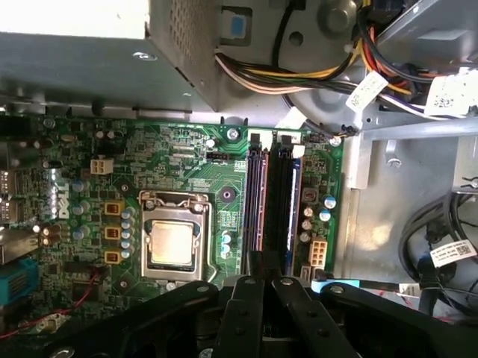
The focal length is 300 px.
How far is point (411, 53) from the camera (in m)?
0.170
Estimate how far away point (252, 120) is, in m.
0.216
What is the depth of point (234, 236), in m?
0.218
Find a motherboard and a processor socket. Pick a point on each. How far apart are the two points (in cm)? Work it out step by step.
Motherboard: pixel (123, 210), depth ≈ 21.2 cm
Processor socket: pixel (176, 218), depth ≈ 21.2 cm
Gap across the image ≈ 3.9 cm
Depth gap = 21.2 − 21.2 = 0.0 cm
Straight-line distance = √(gap across the image² + depth gap²) = √(3.9² + 0.0²) = 3.9 cm
